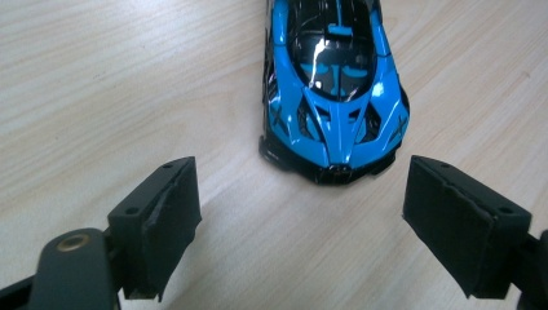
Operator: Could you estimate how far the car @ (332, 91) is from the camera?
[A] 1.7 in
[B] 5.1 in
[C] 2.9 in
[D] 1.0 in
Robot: B
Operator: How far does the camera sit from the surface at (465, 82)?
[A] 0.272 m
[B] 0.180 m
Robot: B
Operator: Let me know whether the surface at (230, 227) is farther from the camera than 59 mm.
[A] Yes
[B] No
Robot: A
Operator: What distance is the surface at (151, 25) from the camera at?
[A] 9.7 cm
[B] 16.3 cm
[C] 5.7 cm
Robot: B
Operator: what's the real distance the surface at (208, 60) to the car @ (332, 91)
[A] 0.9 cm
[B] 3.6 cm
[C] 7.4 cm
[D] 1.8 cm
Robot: C
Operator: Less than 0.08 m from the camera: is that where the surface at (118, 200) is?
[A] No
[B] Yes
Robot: A
